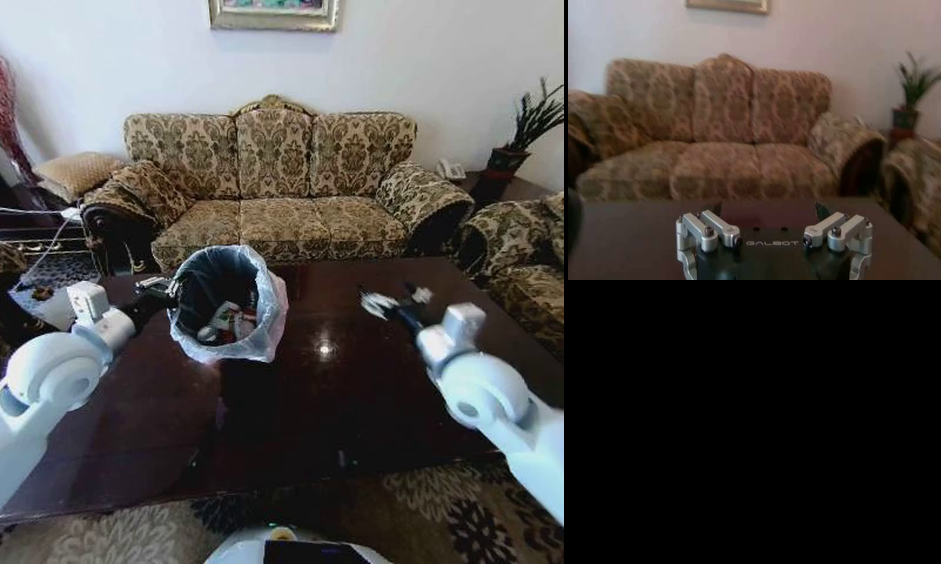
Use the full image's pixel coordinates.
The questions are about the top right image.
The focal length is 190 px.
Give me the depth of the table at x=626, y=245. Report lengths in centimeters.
roughly 59.0 cm
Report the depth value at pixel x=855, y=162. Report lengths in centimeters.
roughly 125.2 cm
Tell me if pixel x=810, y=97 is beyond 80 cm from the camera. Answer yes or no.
yes
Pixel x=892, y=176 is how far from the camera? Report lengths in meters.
roughly 1.165 m
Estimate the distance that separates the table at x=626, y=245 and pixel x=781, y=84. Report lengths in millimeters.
roughly 1464 mm
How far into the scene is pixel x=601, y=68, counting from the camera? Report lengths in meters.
roughly 1.869 m
